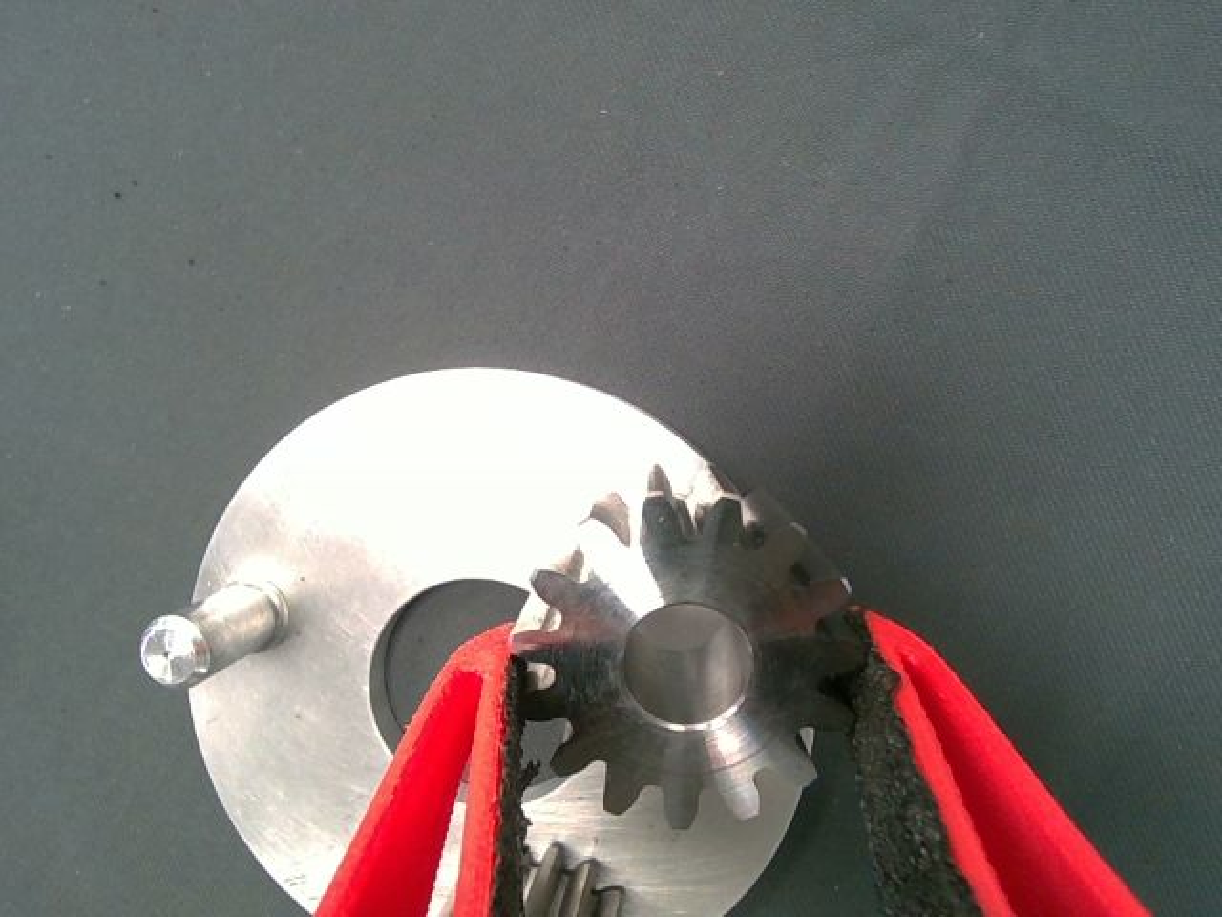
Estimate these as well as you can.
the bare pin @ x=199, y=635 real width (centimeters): 1.3
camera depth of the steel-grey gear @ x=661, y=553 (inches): 3.3
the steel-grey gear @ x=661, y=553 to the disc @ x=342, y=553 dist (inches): 3.7
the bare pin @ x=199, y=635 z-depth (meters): 0.136
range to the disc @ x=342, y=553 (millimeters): 155
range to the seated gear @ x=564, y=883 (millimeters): 151
